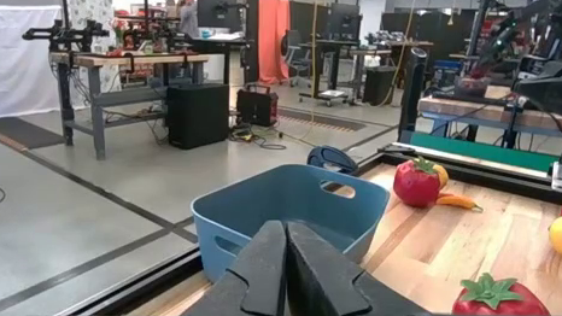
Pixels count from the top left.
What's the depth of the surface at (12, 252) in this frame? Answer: Roughly 6.4 feet.
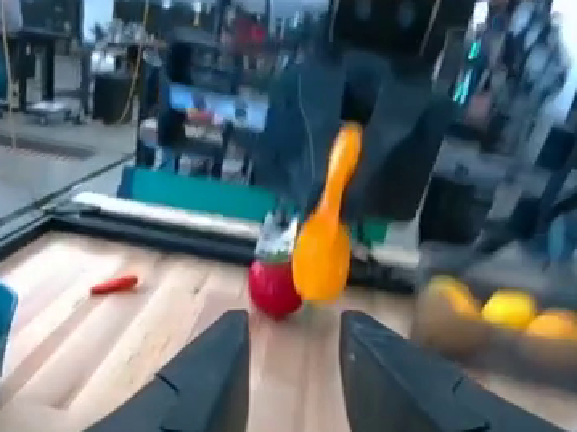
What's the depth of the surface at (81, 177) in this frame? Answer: Roughly 13.8 feet.
